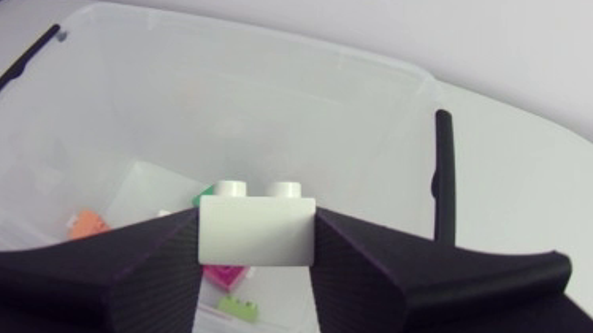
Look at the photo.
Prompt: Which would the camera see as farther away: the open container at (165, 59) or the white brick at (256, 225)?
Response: That's the open container.

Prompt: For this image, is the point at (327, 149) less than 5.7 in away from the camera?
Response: nope

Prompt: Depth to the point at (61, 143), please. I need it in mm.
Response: Close to 244 mm.

